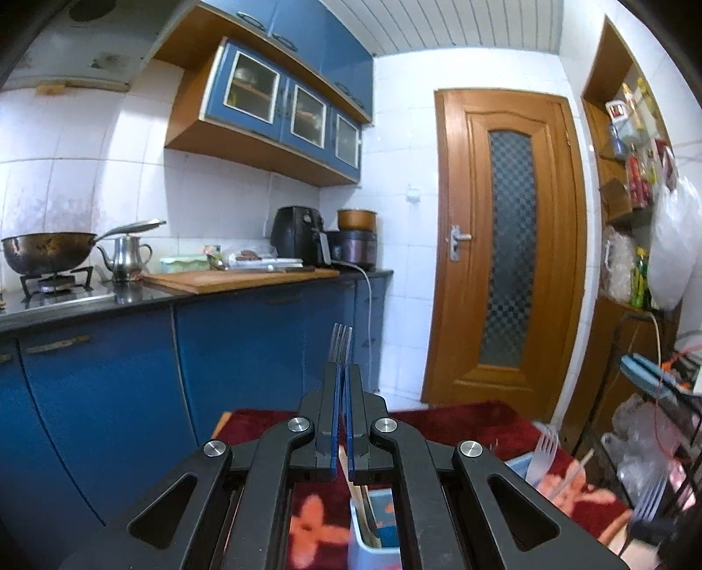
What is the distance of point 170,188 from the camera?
85.9 cm

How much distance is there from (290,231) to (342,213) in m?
0.393

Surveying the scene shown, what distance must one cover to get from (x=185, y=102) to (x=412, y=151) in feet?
4.033

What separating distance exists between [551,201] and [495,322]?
73.3 centimetres

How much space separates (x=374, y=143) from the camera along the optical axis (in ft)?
4.896

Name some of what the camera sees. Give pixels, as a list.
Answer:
- fork (341, 344)

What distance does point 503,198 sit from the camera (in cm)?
115.8

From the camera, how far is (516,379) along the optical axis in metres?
1.230

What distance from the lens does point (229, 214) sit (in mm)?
1145

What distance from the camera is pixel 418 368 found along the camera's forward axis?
156.9 cm

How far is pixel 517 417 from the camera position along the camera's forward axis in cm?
41.4

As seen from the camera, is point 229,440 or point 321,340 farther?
point 321,340

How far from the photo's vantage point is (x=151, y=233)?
0.824m

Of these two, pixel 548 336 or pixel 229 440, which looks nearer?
pixel 229 440

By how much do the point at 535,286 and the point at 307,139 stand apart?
4.393 feet

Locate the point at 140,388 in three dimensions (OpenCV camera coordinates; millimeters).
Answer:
(-440, 190, 436)

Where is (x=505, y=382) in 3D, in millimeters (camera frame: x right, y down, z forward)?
(884, 457, 1256)

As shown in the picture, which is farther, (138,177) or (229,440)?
(138,177)
